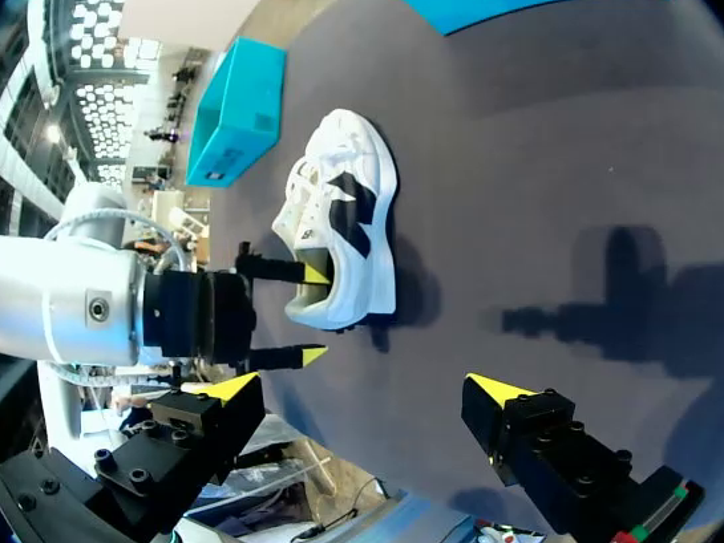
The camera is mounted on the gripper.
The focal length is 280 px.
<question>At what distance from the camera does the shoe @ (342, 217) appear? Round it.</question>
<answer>That's 29cm.</answer>
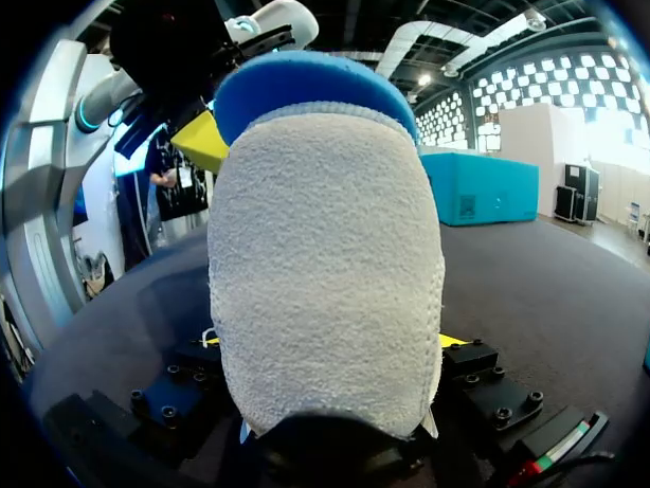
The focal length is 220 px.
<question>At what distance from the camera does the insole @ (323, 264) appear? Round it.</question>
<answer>That's 4cm.</answer>
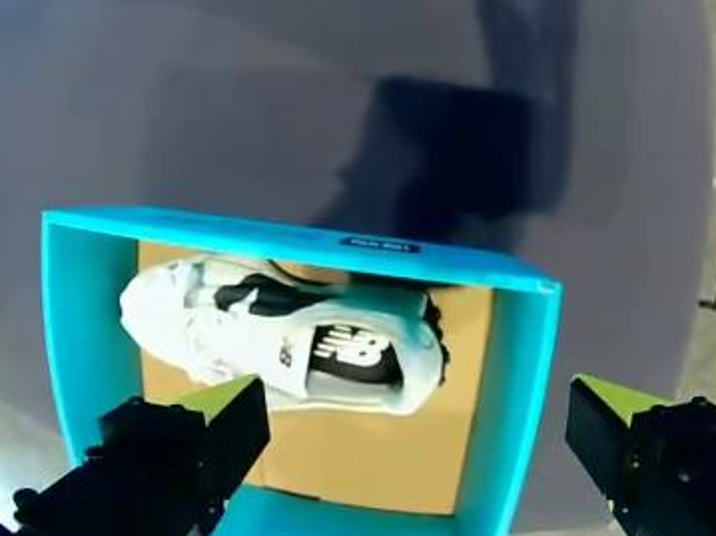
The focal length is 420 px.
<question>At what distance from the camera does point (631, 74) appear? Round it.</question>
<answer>That's 32cm.</answer>
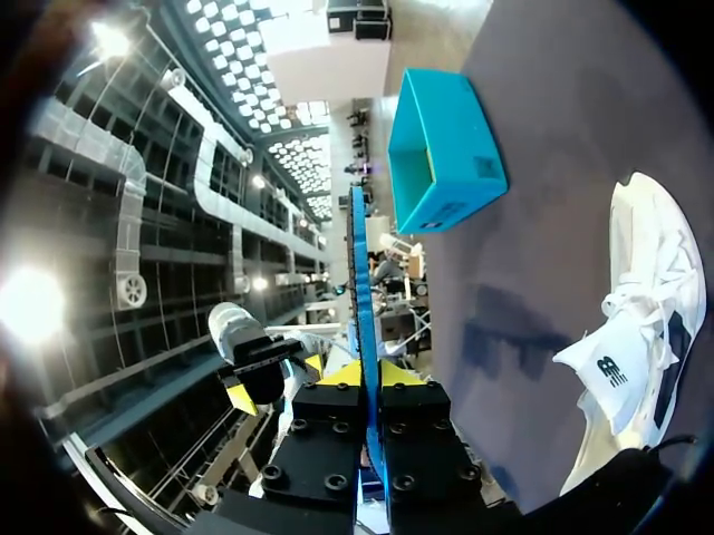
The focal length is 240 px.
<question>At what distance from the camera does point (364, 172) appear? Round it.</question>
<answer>That's 750cm.</answer>
